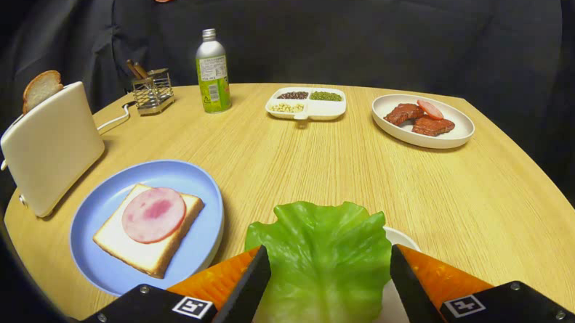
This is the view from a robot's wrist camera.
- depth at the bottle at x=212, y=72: 44.1 centimeters
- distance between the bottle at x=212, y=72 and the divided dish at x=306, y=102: 21.0 centimeters
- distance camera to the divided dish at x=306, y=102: 47.6 centimeters
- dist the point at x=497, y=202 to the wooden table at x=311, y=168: 26.4 centimeters
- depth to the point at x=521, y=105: 48.5 centimeters
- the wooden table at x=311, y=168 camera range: 31.9 centimeters
